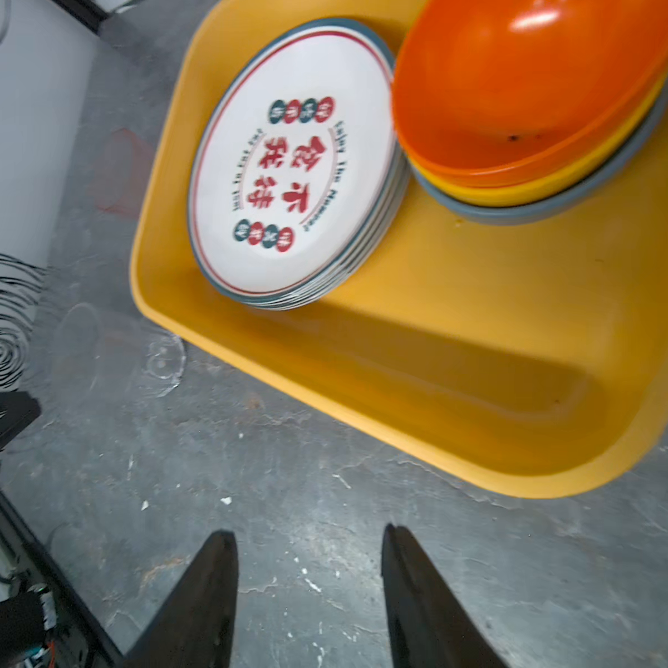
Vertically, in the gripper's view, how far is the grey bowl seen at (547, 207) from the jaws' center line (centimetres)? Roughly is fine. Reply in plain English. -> 6cm up relative to the gripper axis.
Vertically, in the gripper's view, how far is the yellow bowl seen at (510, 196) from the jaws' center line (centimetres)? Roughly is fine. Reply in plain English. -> 6cm up relative to the gripper axis.
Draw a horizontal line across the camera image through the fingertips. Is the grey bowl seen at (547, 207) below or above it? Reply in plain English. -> In the camera image, the grey bowl seen at (547, 207) is above the fingertips.
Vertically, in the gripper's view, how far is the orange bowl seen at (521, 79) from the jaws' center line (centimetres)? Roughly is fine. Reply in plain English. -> 11cm up relative to the gripper axis.
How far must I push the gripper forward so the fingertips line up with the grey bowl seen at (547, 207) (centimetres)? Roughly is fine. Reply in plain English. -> About 12cm.
